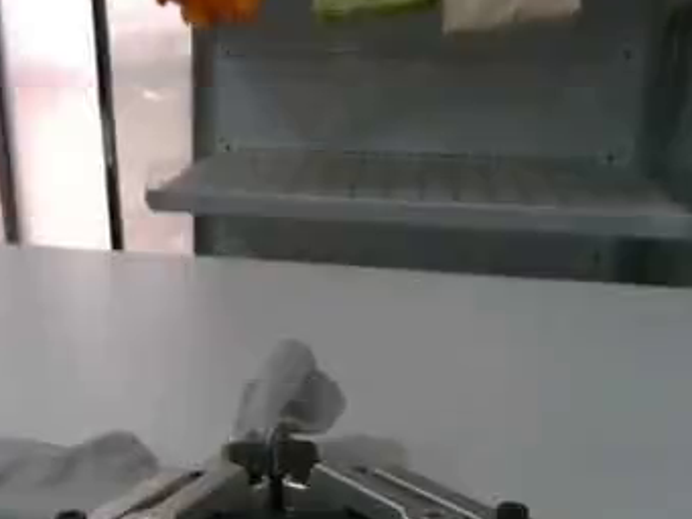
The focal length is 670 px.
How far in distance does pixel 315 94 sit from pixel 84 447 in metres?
1.249

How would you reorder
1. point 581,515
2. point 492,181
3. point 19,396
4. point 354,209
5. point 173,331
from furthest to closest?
point 492,181
point 354,209
point 173,331
point 19,396
point 581,515

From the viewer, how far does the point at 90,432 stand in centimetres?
33.6

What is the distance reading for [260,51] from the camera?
145.0 cm

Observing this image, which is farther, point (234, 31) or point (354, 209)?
point (234, 31)

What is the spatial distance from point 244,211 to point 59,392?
2.593 ft

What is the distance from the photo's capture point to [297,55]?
4.738 ft

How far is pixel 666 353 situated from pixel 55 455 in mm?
386

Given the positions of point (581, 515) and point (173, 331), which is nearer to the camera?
point (581, 515)

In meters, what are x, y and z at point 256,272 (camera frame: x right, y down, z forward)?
(-0.080, 0.012, 0.590)

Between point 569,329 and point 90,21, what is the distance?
1604 mm

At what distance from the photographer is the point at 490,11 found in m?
1.032

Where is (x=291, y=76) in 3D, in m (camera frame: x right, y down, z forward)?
(-0.121, -0.388, 1.459)

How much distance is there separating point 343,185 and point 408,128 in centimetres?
31.7

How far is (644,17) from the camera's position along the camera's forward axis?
4.465 ft

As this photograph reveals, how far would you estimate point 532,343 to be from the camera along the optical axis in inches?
18.70

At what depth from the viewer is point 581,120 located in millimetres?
1424

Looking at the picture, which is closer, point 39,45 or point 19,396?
point 19,396

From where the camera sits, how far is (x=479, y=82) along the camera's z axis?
1422 mm

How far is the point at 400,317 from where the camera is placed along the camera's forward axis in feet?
1.663

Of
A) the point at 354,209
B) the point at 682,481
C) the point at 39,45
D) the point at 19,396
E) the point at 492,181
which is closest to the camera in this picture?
the point at 682,481

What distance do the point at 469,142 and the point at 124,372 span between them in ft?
3.846

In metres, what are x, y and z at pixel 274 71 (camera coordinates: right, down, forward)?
(-0.156, -0.398, 1.458)
